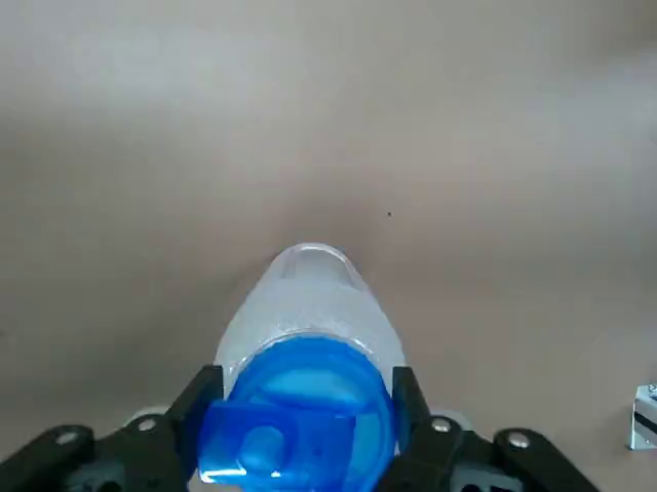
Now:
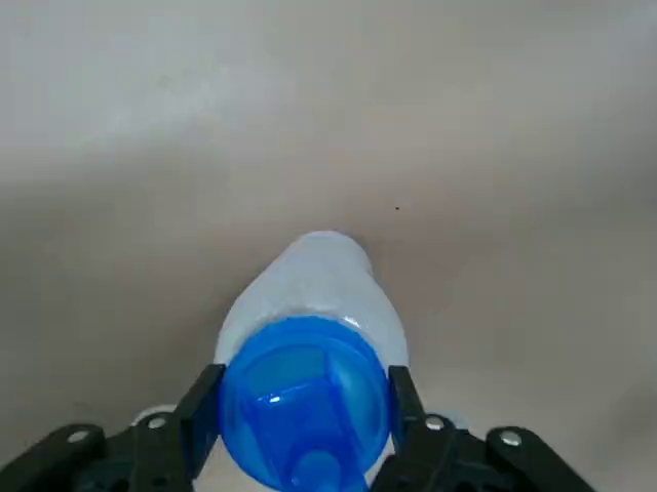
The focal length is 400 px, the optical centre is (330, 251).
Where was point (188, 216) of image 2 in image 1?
[183, 164]
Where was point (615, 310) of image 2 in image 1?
[559, 362]
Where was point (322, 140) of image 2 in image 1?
[338, 130]
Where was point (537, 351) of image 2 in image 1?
[482, 384]
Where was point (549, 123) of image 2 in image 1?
[543, 176]
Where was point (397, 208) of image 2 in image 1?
[389, 214]
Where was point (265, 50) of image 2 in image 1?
[307, 28]
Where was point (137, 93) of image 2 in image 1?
[167, 27]
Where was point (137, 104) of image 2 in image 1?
[164, 37]
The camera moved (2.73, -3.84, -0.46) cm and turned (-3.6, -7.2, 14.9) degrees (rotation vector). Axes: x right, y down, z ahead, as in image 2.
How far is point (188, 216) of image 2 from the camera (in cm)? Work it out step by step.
Match in image 1: (183, 164)
Lens distortion: small
Corrected for the turn = (183, 164) rotated by (3.6, 7.2, -14.9) degrees = (216, 175)
Parallax in y = 175 - 216 = -41 px
Pixels from centre = 175 - 251 = -76 px
Depth = (focal length * move down - pixels from centre * move ahead) / parallax = (400 * (-3.84) - (-76) * (-0.46)) / (-41) = (-1536 - 34.96) / (-41) = -1570.96 / (-41) = 38.3 cm
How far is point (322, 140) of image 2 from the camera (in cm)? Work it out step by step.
Match in image 1: (338, 130)
Lens distortion: small
Corrected for the turn = (338, 130) rotated by (3.6, 7.2, -14.9) degrees = (353, 97)
Parallax in y = 97 - 140 = -43 px
Pixels from centre = 97 - 251 = -154 px
Depth = (focal length * move down - pixels from centre * move ahead) / parallax = (400 * (-3.84) - (-154) * (-0.46)) / (-43) = (-1536 - 70.84) / (-43) = -1606.84 / (-43) = 37.4 cm
